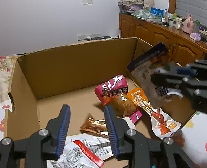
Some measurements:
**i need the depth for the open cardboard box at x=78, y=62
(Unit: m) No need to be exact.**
0.28 m

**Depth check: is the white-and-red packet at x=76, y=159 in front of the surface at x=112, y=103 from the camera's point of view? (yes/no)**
yes

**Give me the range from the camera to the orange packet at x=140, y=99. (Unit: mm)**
291 mm

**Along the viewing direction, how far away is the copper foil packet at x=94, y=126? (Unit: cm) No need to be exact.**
23 cm

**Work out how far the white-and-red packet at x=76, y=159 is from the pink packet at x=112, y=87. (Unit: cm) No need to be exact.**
17 cm

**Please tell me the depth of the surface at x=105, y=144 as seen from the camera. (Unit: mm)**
205 mm

